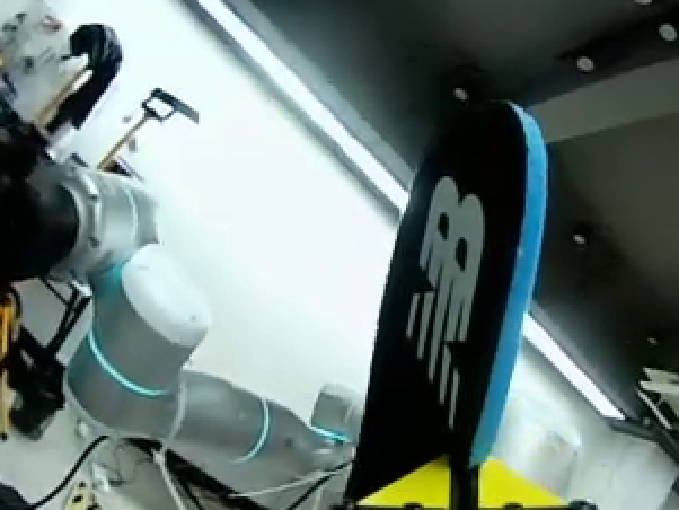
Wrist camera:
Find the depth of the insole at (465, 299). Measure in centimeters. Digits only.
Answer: 11.9
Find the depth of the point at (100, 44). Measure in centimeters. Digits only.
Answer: 214.3
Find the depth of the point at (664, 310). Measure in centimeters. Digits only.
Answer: 323.9
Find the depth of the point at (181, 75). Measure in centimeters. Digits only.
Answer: 303.8
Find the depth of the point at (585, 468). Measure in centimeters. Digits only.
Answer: 392.6
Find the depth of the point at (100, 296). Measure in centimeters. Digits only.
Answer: 40.5
